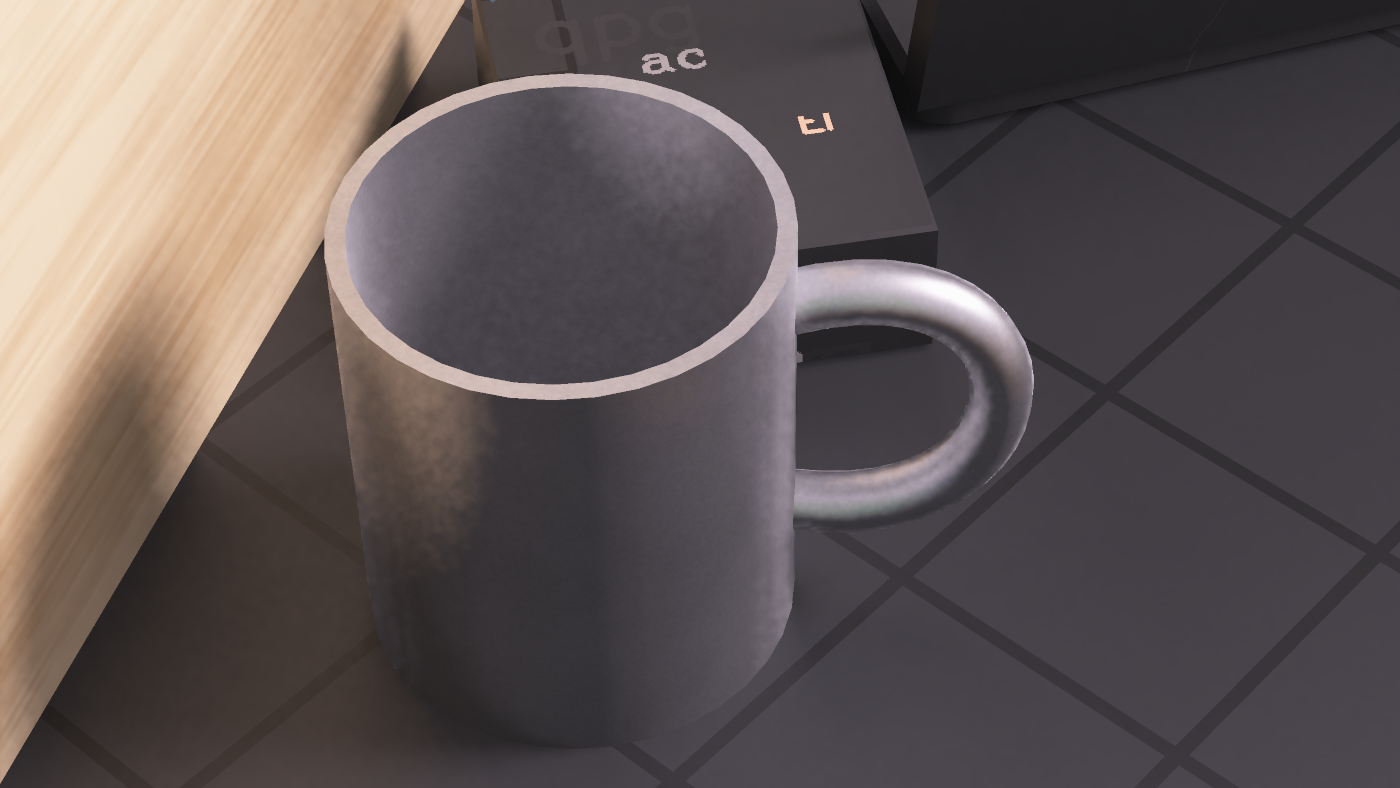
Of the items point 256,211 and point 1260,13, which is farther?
point 1260,13

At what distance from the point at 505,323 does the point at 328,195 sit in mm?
71

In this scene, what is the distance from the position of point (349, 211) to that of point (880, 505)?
0.323 feet

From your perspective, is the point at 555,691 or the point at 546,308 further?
the point at 546,308

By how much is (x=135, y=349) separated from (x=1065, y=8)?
0.18m

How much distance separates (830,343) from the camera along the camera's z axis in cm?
57.3

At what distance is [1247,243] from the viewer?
1.953ft

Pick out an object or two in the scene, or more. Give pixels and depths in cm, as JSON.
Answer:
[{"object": "mug", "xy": [627, 486], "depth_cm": 47.6}]

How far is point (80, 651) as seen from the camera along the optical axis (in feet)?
1.75

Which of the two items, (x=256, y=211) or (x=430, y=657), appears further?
(x=256, y=211)

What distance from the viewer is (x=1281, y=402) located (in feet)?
1.86

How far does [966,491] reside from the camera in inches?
20.44

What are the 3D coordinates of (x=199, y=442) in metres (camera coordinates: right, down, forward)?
(-0.086, 0.008, 0.563)

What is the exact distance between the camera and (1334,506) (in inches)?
21.70

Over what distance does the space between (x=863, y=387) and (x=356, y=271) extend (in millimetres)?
111

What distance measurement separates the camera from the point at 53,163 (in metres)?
0.48

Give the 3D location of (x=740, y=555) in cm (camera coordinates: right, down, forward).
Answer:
(0.6, 2.5, 50.2)

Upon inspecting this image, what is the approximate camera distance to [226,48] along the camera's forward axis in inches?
21.13
